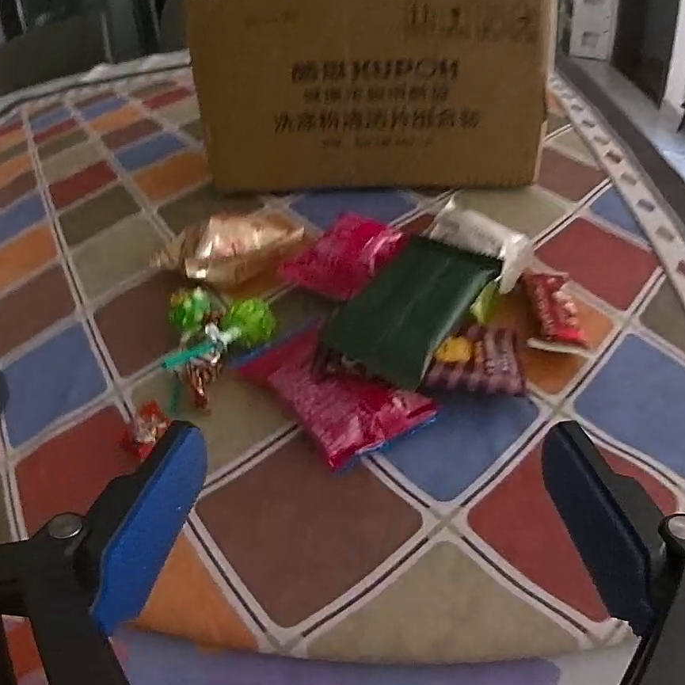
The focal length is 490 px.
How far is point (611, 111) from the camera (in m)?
0.458
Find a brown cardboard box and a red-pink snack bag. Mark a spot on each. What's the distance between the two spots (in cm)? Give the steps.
Brown cardboard box: at (356, 73), depth: about 27.9 cm
Red-pink snack bag: at (356, 248), depth: about 24.9 cm
Gap across the image: about 11.1 cm
Depth gap = 27.9 - 24.9 = 3.0 cm
Straight-line distance = sqrt(gap across the image^2 + depth gap^2) = sqrt(11.1^2 + 3.0^2) = 11.5 cm
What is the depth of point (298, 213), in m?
0.327
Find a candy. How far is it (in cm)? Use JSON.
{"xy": [554, 305], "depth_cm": 22.8}
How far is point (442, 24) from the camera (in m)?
0.256
